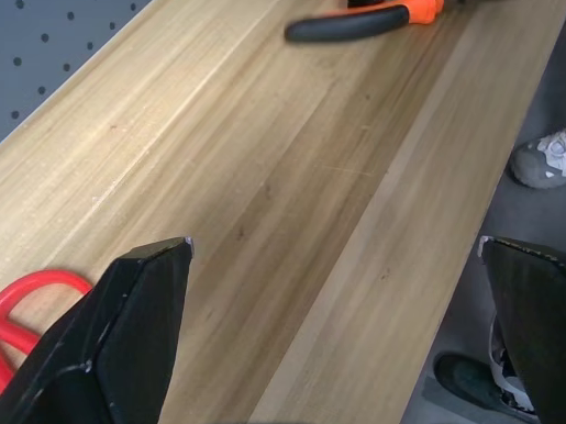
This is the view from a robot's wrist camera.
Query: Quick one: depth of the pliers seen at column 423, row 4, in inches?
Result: 10.7 inches.
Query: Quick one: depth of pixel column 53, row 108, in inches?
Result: 11.0 inches.
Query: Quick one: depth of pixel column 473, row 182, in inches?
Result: 8.7 inches.
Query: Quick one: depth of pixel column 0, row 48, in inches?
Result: 9.9 inches.
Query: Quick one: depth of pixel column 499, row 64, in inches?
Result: 10.2 inches.
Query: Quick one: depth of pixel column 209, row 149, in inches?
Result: 9.8 inches.
